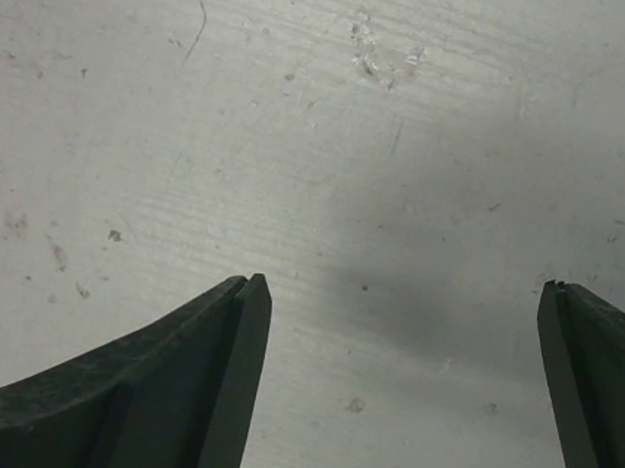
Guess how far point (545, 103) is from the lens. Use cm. 17.8
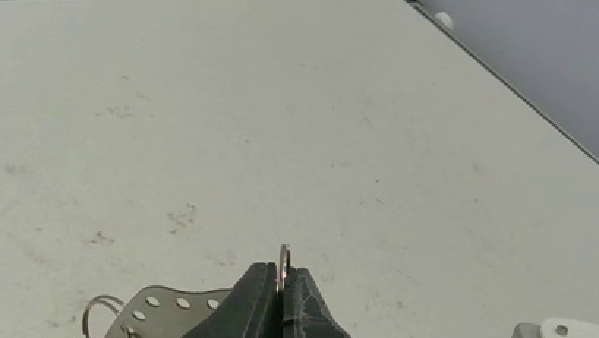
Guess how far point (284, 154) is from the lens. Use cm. 61.4
